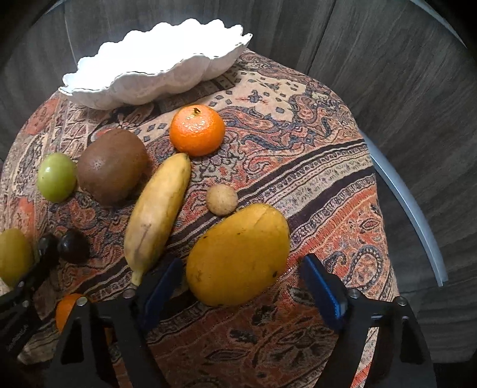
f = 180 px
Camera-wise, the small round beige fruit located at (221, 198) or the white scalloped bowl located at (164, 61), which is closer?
The small round beige fruit, it seems.
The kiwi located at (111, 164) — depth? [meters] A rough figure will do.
Roughly 0.10 m.
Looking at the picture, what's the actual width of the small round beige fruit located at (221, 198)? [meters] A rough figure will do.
It measures about 0.02 m.
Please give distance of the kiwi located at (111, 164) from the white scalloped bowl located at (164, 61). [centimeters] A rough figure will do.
Close to 26 cm.
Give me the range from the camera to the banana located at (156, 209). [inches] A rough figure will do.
About 4 in.
